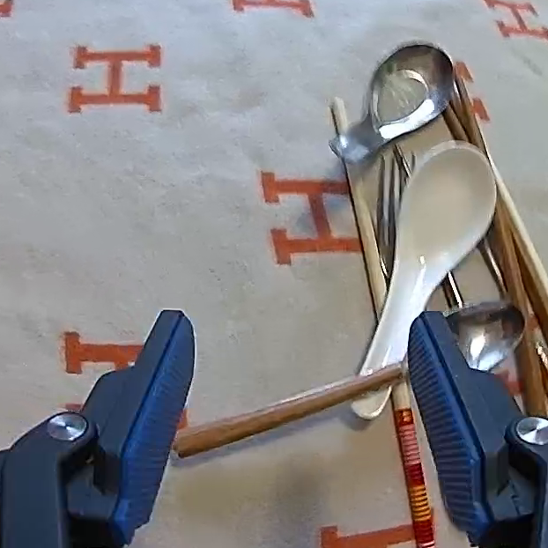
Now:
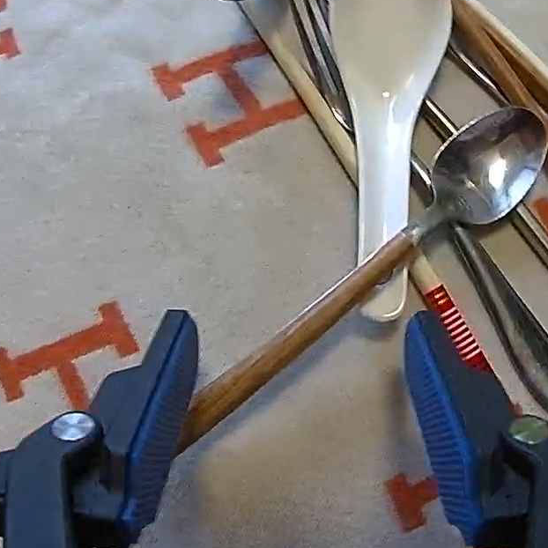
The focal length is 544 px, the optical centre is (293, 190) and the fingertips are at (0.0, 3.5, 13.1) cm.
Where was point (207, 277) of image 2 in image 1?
[251, 343]
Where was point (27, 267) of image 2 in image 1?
[117, 282]
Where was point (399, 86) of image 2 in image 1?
[434, 257]
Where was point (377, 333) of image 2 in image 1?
[356, 425]
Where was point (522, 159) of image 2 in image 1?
[498, 341]
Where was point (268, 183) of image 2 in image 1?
[316, 293]
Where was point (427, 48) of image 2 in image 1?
[465, 235]
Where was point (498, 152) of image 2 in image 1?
[483, 330]
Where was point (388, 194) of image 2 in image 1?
[398, 333]
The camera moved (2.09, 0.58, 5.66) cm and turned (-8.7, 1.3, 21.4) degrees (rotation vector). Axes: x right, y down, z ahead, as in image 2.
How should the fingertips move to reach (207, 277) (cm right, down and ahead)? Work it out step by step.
Same point in image 1: (251, 343)
Lens distortion: small
Without the rotation = (251, 343) rotated by (8.7, -1.3, -21.4) degrees = (282, 266)
Shift in x = 282 - 207 = 75 px
Pixels from centre = 282 - 293 = -11 px
Depth = (focal length * move right - pixels from centre * move ahead) / shift = (544 * 2.09 - (-11) * 5.66) / 75 = (1136.96 - (-62.26)) / 75 = 1199.22 / 75 = 16.0 cm
Right of the camera = (x - centre x) * depth / focal length = (207 - 293) * 16.0 / 544 = -2.5 cm
Down from the camera = (y - centre y) * depth / focal length = (277 - 190) * 16.0 / 544 = 2.6 cm
From the fingertips = (right, down, depth) - fingertips = (-2.5, 2.6, 16.0) - (0.0, 3.5, 13.1) = (-2.5, -0.9, 2.9) cm
Would the fingertips close on that exact spot? no
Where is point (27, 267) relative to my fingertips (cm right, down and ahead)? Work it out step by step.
Same point in image 1: (117, 282)
Lens distortion: too large to triangulate
Estimated depth ~ 15.5 cm
Right of the camera ~ -8.4 cm
Down from the camera ~ 2.4 cm
From the fingertips = (right, down, depth) - fingertips = (-8.4, 2.4, 15.5) - (0.0, 3.5, 13.1) = (-8.4, -1.1, 2.4) cm
Would the fingertips close on that exact spot? no
